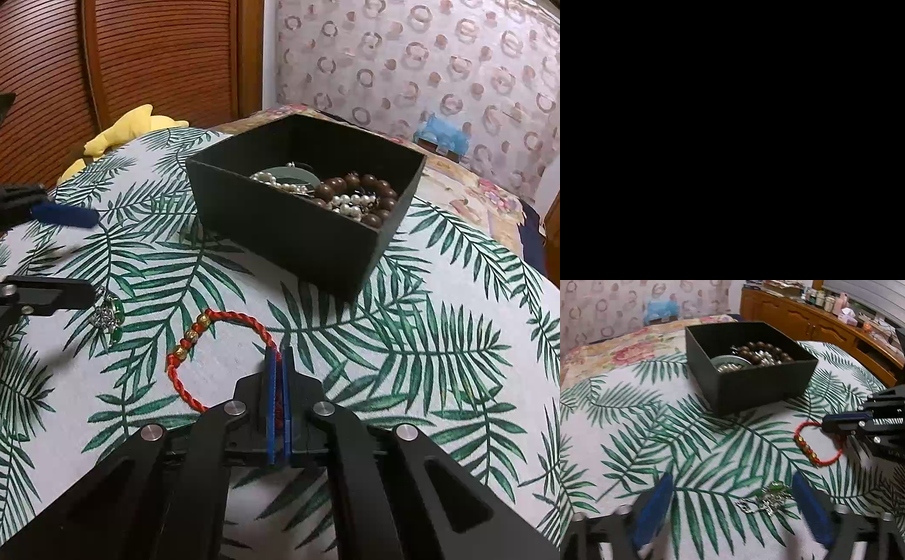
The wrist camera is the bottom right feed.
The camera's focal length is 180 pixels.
What distance is the wooden dresser located at column 819, row 321 from the camera at?
(a) 1.58 meters
(b) 1.11 meters
(c) 0.79 meters
(d) 2.23 meters
Answer: b
Would you say the spot at column 737, row 384 is behind the spot at column 604, row 394, depth-wise, from the camera's view?
(a) No
(b) Yes
Answer: a
the depth at the spot at column 637, row 452?
(a) 0.10 meters
(b) 0.22 meters
(c) 0.15 meters
Answer: c
How far off is the black box located at column 750, row 387 from whoever took this picture?
(a) 0.17 meters
(b) 0.25 meters
Answer: a
